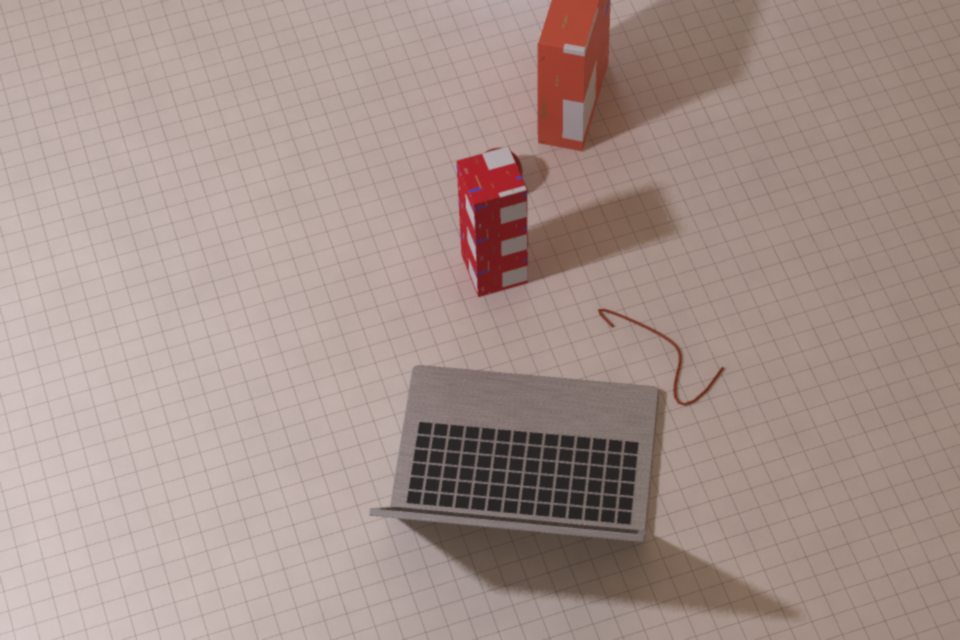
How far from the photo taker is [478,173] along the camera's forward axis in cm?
277.4

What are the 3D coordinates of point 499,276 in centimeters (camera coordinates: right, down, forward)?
(2.4, -5.4, 289.1)

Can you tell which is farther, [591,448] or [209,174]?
[209,174]

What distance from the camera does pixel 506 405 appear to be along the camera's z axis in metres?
2.81

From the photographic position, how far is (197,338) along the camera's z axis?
2890 mm

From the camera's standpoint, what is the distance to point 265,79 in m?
3.12

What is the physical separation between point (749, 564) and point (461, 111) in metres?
0.75

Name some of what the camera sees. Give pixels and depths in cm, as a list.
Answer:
- box [571, 69]: 290.3 cm

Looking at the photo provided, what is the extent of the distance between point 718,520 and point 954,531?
0.27 meters

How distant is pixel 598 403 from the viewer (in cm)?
281.1

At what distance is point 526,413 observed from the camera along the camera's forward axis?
280.6cm

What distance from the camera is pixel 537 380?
283.1 cm

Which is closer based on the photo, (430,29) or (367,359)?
(367,359)

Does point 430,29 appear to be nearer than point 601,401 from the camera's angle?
No

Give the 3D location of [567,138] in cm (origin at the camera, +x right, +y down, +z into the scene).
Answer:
(11.3, -23.4, 302.0)

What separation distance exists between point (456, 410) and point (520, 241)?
0.724ft

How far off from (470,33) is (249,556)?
0.83 m

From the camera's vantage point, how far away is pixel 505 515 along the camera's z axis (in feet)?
8.96
